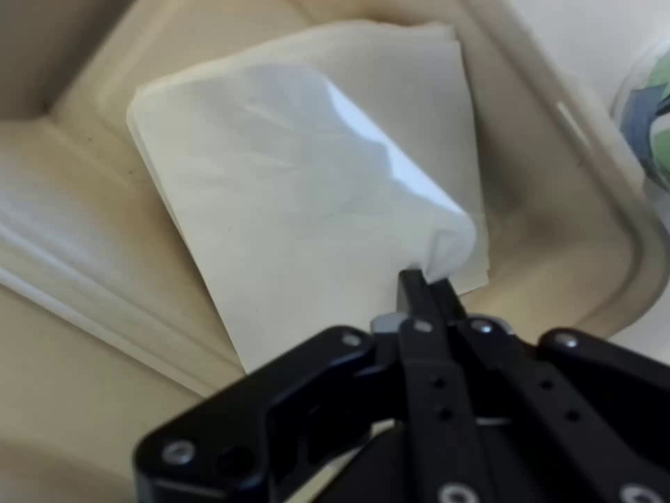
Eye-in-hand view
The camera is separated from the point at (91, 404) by 24.5 centimeters.
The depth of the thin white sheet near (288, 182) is 18.1 centimeters.
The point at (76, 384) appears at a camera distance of 23.9 centimeters.
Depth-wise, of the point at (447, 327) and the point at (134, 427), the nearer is the point at (447, 327).
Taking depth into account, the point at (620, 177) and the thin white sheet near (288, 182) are 11.4 centimeters apart.
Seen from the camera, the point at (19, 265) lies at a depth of 16.2 centimeters.
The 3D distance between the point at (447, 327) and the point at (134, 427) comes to 19.2 centimeters.
